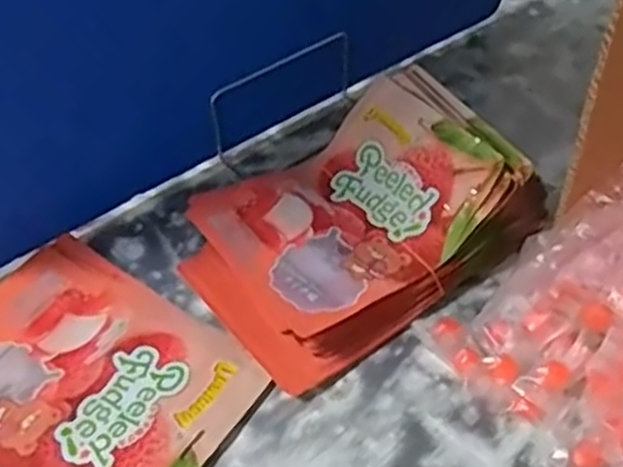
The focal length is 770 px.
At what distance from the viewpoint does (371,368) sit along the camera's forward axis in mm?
553

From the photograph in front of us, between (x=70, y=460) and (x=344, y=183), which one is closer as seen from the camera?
(x=70, y=460)

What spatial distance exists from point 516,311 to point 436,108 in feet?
0.57

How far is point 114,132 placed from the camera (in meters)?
0.68

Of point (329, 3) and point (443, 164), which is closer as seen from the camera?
point (443, 164)

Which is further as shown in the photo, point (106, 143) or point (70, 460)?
point (106, 143)

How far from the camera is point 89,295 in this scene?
60.9 cm

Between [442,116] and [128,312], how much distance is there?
28.5 centimetres

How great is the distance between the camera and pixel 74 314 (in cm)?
59.8

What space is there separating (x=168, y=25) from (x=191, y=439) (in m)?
0.35

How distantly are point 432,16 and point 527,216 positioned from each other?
1.031 ft

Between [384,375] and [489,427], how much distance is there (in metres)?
0.08

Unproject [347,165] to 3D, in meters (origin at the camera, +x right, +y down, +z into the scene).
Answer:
(0.030, -0.057, 0.648)

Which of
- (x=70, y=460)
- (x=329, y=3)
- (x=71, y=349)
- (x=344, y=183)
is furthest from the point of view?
(x=329, y=3)

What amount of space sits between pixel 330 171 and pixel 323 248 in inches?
3.70

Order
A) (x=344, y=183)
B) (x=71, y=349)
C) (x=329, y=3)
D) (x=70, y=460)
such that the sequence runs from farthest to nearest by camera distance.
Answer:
(x=329, y=3), (x=344, y=183), (x=71, y=349), (x=70, y=460)

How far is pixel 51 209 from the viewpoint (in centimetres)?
66.4

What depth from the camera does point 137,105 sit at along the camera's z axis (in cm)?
68.4

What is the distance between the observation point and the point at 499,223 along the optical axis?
1.899 ft

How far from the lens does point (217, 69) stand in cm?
72.6

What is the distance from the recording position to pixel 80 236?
658 mm

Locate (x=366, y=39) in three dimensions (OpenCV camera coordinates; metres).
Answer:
(0.057, -0.199, 0.804)

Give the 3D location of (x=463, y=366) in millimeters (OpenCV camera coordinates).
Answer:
(107, 94, 535)
